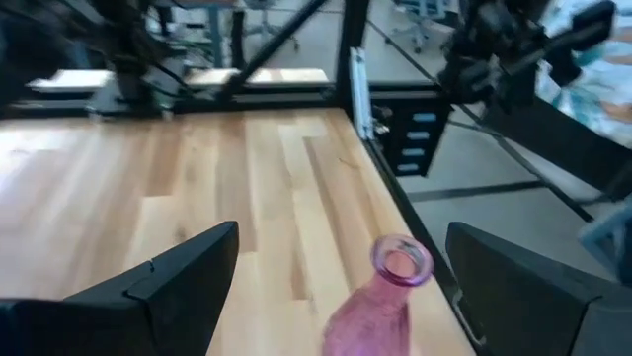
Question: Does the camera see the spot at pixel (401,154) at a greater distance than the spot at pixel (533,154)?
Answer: Nope.

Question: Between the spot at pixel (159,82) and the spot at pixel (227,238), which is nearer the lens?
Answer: The spot at pixel (227,238).

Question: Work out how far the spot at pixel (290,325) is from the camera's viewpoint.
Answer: 291 mm.

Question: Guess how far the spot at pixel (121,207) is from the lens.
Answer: 382 mm.

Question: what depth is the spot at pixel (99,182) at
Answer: 412 mm.

